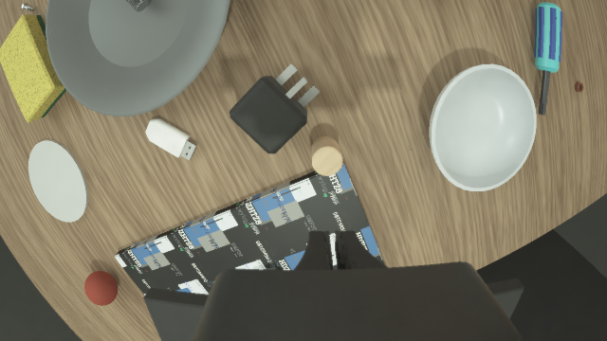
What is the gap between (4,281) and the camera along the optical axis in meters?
1.377

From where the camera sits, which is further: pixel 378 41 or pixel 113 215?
pixel 113 215

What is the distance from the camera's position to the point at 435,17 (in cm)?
19.4

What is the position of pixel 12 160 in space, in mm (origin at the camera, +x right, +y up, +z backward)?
(-336, 12, -238)

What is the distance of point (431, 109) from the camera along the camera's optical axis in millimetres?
220

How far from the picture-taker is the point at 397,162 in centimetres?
23.5

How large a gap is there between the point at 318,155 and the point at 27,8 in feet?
1.032

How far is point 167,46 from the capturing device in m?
0.201

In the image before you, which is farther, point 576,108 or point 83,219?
point 83,219

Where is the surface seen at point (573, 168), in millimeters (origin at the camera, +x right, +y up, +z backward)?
(287, 3, -234)

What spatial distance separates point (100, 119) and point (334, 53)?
0.674ft

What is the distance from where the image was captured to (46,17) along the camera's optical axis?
16.8 centimetres

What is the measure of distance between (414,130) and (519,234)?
0.176m

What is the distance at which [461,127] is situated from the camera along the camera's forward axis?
22.0 cm

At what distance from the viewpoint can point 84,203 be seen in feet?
0.817

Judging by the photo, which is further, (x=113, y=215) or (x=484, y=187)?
(x=113, y=215)

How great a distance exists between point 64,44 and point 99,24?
0.117 feet
